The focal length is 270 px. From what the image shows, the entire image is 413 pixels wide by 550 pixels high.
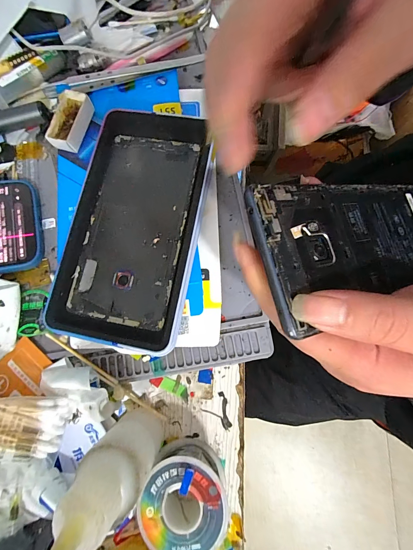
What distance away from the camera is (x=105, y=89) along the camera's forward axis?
23.6 cm

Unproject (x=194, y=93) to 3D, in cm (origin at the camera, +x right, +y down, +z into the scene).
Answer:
(-1.2, -17.2, 24.3)

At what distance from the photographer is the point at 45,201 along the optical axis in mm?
234

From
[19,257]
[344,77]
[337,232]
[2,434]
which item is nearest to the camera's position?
[344,77]

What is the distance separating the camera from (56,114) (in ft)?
0.705

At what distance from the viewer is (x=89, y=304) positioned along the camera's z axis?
195 millimetres

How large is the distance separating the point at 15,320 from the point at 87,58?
25.2cm

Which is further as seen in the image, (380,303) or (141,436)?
(141,436)

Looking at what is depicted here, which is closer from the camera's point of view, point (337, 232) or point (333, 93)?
point (333, 93)

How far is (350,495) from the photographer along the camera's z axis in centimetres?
85.8

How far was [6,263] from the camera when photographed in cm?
20.4

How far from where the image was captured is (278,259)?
12.4cm

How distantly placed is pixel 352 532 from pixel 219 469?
0.973 metres

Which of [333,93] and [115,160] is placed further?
[115,160]

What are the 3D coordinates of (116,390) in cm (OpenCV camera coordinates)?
(-6.7, 8.6, 19.7)

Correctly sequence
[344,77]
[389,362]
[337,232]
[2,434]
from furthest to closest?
1. [2,434]
2. [337,232]
3. [389,362]
4. [344,77]

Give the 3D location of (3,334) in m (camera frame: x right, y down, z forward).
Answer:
(-0.158, 0.046, 0.199)

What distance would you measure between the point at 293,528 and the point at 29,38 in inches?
47.84

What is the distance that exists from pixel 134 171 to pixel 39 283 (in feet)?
0.400

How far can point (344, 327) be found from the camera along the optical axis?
0.118 meters

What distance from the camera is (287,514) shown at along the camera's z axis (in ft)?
2.732

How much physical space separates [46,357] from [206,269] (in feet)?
0.468
